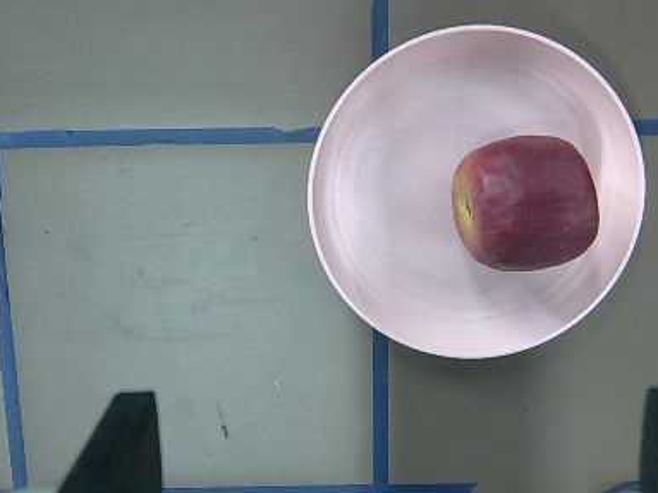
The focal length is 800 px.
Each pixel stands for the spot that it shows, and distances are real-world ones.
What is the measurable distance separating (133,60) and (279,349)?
7.86 inches

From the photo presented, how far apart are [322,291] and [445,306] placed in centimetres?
7.8

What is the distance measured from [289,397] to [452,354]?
112mm

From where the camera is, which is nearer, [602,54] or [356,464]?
[602,54]

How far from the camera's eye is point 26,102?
1.583ft

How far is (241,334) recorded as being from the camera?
514 millimetres

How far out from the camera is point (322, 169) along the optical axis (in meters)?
0.468

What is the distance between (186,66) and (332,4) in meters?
0.094

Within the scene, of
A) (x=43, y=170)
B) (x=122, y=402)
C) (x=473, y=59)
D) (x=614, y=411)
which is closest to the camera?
(x=122, y=402)

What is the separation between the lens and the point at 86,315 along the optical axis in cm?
51.2

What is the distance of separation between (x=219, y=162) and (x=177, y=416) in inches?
6.64

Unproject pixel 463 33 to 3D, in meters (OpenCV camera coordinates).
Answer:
(0.075, -0.120, 0.447)

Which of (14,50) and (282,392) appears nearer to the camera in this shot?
(14,50)

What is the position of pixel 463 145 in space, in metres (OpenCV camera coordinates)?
(0.081, -0.061, 0.480)

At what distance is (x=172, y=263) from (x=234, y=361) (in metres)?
0.074

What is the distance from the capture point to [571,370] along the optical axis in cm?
51.7

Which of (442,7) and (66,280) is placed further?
(66,280)

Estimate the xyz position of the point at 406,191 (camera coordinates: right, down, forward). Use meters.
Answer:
(0.047, -0.033, 0.486)

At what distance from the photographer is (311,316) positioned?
51.1 cm

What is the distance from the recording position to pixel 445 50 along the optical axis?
1.495ft

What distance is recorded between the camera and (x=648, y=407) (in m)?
0.142

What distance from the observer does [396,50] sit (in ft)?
1.465

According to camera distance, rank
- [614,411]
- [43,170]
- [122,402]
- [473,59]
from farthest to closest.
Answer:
[614,411] > [43,170] > [473,59] > [122,402]
